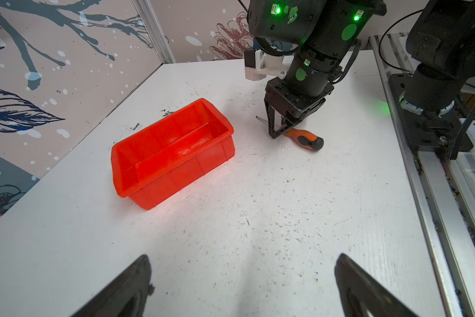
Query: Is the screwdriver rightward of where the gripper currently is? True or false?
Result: true
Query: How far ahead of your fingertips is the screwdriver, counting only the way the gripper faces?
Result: ~226 mm
